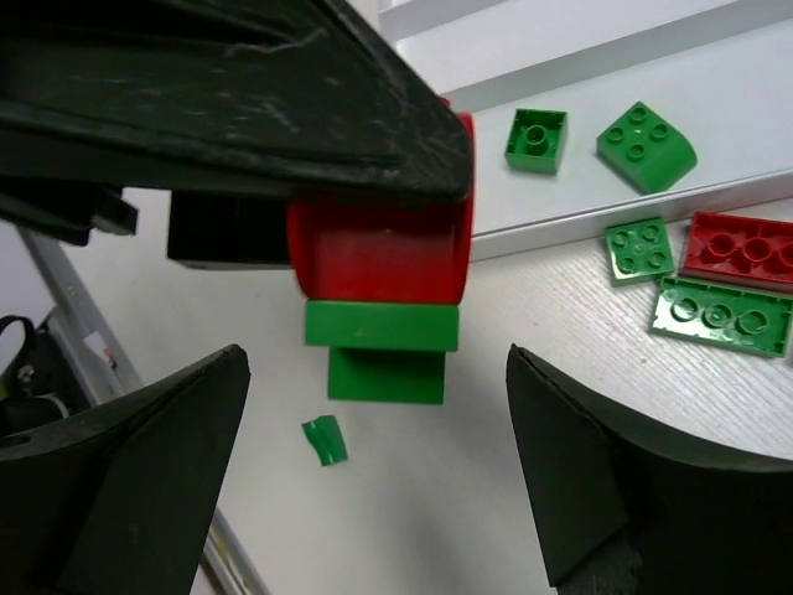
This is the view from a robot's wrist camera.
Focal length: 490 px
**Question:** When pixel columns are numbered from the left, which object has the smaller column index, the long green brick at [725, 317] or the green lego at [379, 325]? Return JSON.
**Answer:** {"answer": "the green lego"}

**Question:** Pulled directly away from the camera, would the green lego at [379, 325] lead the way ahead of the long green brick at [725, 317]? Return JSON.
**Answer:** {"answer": "no"}

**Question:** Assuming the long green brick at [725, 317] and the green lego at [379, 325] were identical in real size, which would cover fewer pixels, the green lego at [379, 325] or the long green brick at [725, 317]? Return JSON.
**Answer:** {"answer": "the long green brick"}

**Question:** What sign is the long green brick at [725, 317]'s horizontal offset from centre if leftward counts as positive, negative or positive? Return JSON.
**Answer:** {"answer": "negative"}

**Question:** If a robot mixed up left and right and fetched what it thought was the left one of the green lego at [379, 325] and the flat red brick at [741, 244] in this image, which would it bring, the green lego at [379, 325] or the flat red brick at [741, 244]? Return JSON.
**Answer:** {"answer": "the flat red brick"}

